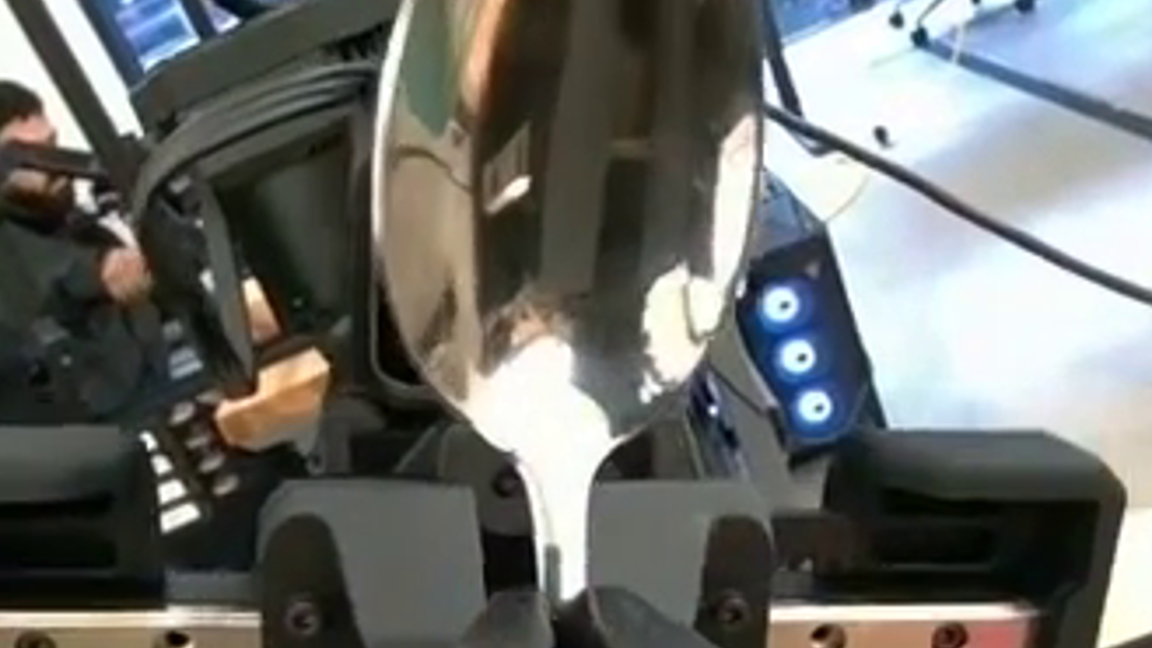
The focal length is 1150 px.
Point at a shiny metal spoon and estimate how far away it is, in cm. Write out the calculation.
Position in the image: (572, 68)
Opposite edges: (372, 218), (751, 218)
Size in pixels = 751 − 372 = 379 px
Physical size ≈ 4.3 cm
Distance = focal length × physical size ÷ size in pixels = 1150 × 4.3 ÷ 379 = 13.0 cm
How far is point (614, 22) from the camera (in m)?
0.119
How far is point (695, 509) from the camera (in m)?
0.157
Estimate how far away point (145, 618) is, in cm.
17.2
